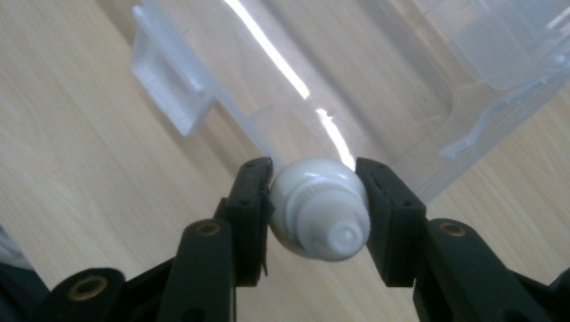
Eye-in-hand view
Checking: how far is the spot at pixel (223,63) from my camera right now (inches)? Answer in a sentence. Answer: The range from the camera to the spot at pixel (223,63) is 10.4 inches.
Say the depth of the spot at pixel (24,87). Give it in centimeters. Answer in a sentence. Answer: From where the picture was taken, the spot at pixel (24,87) is about 25.6 centimeters away.
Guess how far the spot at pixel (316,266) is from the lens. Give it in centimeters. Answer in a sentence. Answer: The z-distance from the camera to the spot at pixel (316,266) is 25.9 centimeters.
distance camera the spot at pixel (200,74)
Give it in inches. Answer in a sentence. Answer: The distance from the camera to the spot at pixel (200,74) is 6.5 inches.
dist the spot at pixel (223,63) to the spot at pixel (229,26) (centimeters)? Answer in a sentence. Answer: Taking depth into account, the spot at pixel (223,63) and the spot at pixel (229,26) are 3.6 centimeters apart.
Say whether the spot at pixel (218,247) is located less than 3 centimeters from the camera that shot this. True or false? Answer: false
